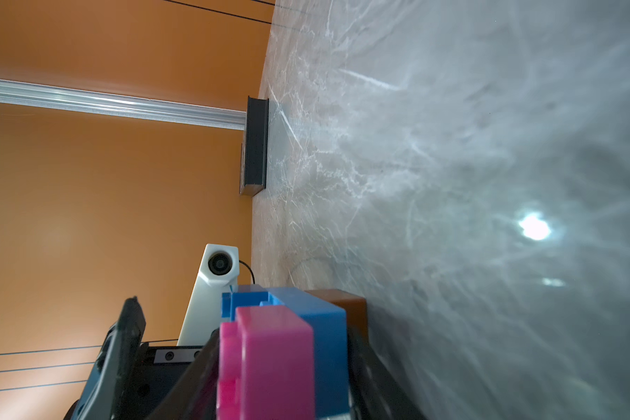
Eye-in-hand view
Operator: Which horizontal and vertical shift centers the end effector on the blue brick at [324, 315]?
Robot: Move the gripper 1.2 centimetres right and 1.8 centimetres up.
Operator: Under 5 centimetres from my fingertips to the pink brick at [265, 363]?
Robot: Yes
